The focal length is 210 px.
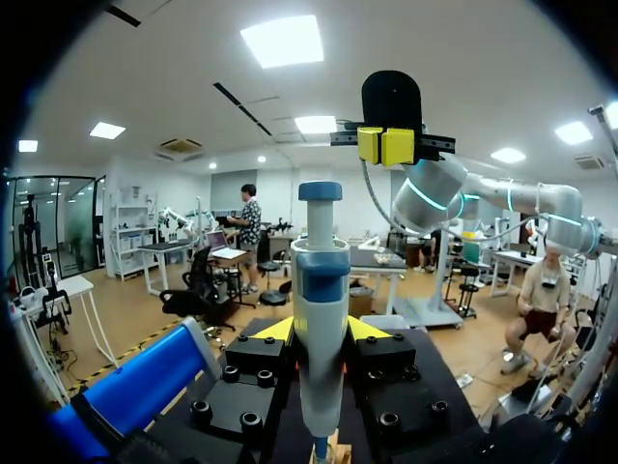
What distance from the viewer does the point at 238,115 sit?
2344 millimetres

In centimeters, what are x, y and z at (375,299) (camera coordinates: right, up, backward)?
(82.0, -83.8, -283.1)

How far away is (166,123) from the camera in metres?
2.001

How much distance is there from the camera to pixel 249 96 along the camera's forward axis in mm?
1877

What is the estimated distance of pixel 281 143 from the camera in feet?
11.846

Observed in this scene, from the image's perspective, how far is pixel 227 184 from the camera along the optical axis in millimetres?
5546

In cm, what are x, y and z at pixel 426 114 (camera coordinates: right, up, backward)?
(142.6, 168.6, -206.1)

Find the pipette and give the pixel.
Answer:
(321, 279)

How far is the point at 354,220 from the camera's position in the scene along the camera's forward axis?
5.210 meters

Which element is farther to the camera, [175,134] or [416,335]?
[175,134]

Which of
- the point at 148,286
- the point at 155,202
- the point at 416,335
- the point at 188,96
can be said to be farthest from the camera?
the point at 155,202

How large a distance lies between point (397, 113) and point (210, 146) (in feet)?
14.123

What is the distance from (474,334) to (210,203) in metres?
6.859

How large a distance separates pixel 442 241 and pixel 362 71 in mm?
2076

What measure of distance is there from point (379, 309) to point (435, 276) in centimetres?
229.1

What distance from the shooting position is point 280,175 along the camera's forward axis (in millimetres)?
5354

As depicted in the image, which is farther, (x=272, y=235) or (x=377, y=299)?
(x=272, y=235)

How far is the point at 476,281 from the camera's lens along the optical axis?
10.635 ft
